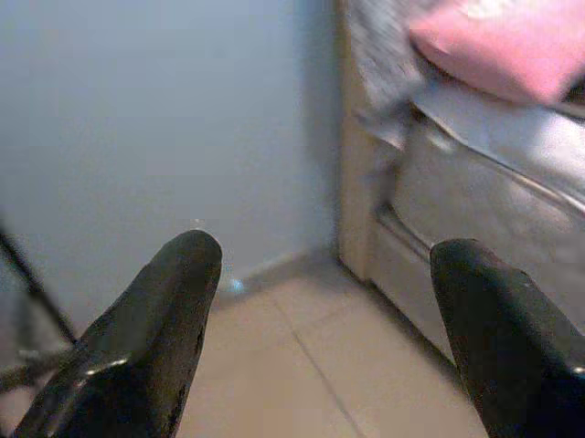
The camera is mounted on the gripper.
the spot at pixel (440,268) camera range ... 96 millimetres
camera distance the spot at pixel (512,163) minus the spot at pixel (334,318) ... -424 millimetres
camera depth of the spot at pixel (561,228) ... 499 millimetres
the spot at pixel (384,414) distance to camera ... 780 millimetres
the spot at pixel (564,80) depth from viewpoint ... 519 millimetres
